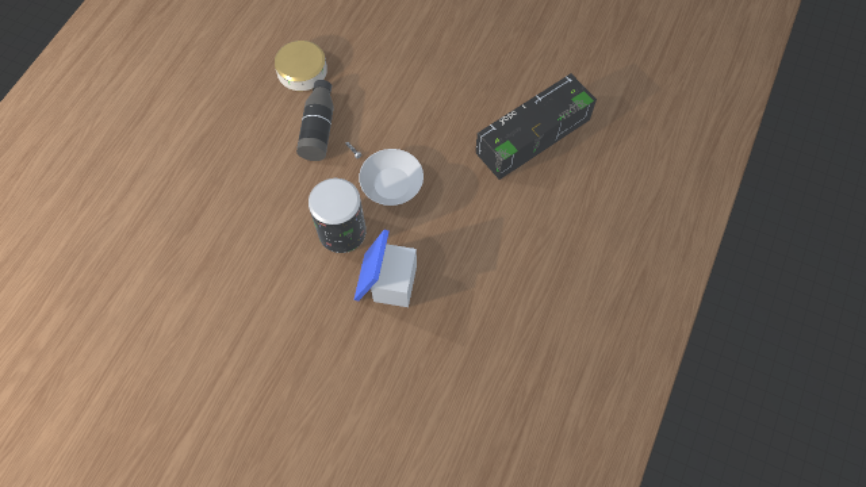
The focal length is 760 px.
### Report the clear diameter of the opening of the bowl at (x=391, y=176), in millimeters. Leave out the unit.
99

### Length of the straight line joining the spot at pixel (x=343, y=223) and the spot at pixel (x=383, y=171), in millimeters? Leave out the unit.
176

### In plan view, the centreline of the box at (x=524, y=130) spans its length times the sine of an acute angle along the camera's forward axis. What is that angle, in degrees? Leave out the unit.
36

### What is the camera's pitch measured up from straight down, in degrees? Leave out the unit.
24

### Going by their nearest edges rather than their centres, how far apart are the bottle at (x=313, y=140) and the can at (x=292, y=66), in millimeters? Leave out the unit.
8

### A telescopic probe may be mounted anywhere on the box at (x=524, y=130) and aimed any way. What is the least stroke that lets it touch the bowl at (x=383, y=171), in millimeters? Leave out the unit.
96

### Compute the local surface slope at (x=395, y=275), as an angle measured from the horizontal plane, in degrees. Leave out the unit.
0

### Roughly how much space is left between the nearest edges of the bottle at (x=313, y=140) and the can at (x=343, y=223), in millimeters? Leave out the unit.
92

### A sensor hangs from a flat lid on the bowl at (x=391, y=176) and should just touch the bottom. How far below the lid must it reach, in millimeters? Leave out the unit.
22

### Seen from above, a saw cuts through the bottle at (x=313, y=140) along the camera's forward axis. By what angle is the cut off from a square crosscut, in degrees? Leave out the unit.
85

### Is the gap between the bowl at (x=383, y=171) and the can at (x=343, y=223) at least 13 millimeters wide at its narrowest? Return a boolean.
True

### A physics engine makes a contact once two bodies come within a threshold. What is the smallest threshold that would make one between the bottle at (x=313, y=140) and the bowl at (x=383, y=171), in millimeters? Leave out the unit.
63

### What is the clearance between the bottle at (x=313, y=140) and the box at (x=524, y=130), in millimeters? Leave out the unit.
237

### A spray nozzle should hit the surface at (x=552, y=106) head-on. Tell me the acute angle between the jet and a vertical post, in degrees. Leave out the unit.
0

